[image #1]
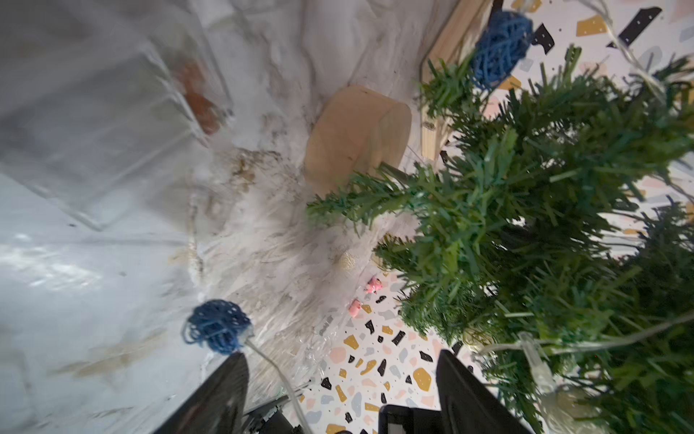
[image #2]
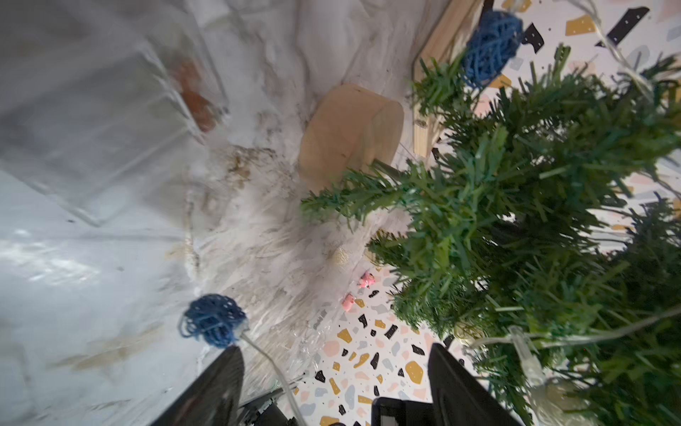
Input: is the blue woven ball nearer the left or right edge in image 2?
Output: Right.
